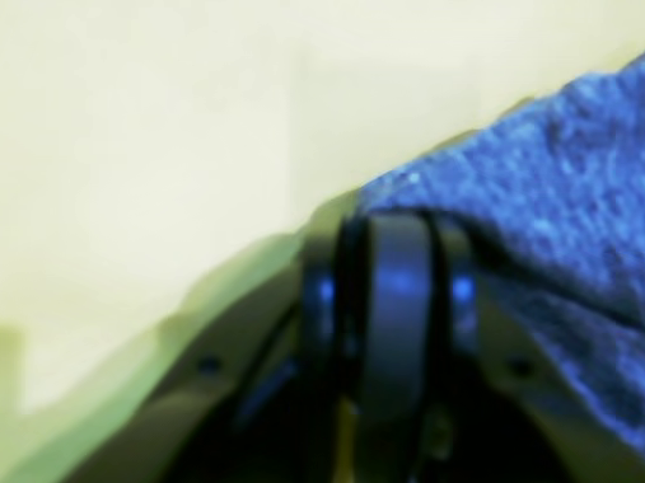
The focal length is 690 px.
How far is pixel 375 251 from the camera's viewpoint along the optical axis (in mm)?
97

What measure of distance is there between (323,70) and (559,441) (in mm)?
97

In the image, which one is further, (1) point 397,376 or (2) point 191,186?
(2) point 191,186

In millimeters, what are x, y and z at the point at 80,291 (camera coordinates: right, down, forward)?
(-45, 10, 133)

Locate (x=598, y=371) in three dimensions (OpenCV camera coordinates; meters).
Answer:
(0.057, 0.027, 0.135)

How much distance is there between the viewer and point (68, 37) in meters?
0.131

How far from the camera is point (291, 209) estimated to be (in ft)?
0.474

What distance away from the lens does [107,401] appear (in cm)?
13.5

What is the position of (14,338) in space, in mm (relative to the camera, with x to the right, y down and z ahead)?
(-55, 18, 130)

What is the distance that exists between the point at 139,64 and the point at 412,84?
2.18 inches

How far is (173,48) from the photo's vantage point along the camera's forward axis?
0.448 ft

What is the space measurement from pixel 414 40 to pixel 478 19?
0.017 m

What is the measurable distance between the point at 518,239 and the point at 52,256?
0.280 feet

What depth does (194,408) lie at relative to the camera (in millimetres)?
79

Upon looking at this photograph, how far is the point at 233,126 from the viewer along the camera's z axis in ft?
0.460

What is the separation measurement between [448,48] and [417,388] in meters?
0.087

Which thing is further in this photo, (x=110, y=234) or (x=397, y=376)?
(x=110, y=234)

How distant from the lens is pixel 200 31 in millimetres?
138

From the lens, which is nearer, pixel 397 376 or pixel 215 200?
pixel 397 376

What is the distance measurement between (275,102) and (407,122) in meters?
0.029

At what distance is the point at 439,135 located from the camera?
153mm
